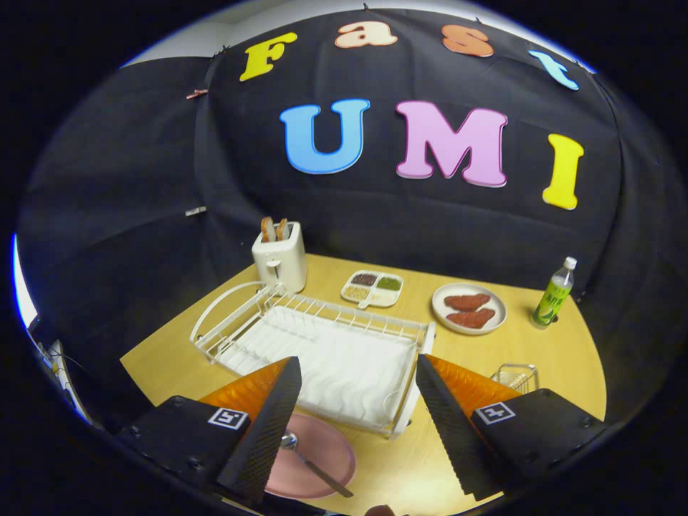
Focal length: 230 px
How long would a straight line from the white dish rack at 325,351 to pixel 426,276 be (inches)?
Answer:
16.5
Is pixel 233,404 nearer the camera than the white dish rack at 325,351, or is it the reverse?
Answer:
pixel 233,404
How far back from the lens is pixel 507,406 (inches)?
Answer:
2.2
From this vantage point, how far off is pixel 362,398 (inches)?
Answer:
12.5
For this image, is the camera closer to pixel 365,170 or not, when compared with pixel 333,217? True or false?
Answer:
True
